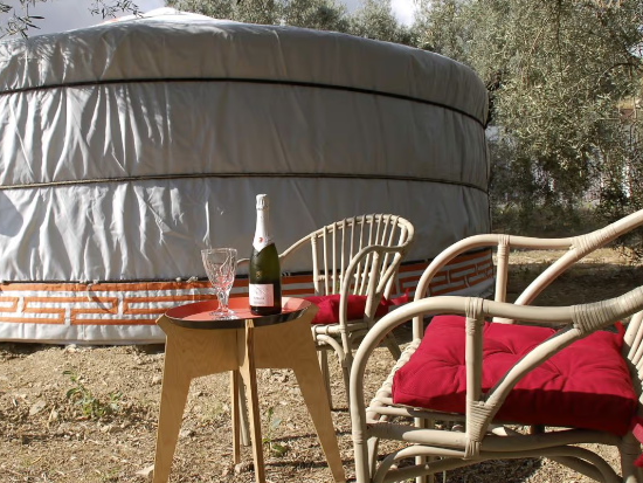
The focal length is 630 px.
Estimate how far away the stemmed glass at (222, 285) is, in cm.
157.8
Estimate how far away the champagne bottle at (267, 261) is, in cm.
155.6
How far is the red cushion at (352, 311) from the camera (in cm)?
203.3
